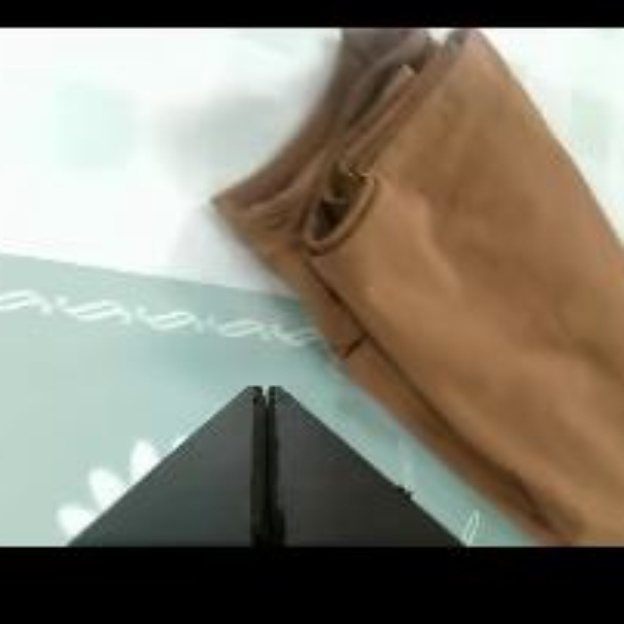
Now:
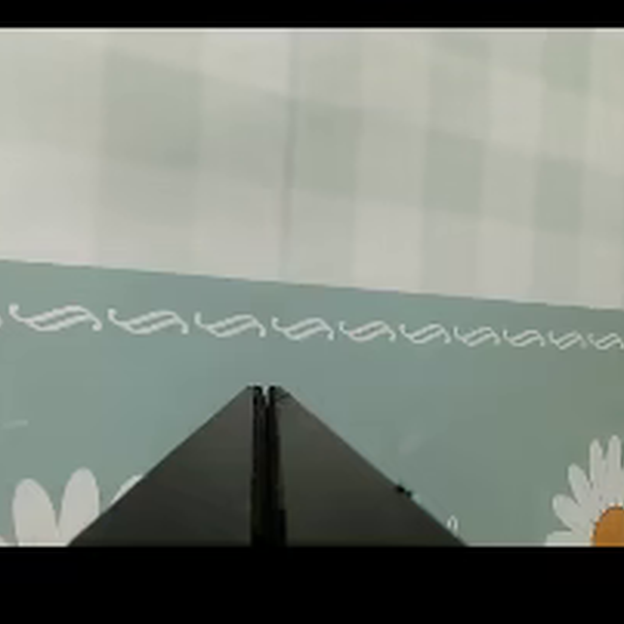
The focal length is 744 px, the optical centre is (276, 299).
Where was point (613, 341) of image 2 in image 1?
hidden
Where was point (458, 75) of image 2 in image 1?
hidden
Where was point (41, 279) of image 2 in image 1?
[160, 289]
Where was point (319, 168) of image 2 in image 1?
hidden
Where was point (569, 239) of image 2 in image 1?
hidden
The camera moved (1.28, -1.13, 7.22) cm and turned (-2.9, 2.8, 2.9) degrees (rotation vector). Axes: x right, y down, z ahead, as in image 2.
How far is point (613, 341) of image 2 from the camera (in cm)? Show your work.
Match in image 1: hidden, so can't triangulate
Depth by eye: about 42.7 cm
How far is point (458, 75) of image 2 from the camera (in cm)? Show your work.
Match in image 1: hidden, so can't triangulate
Depth by eye: about 35.9 cm
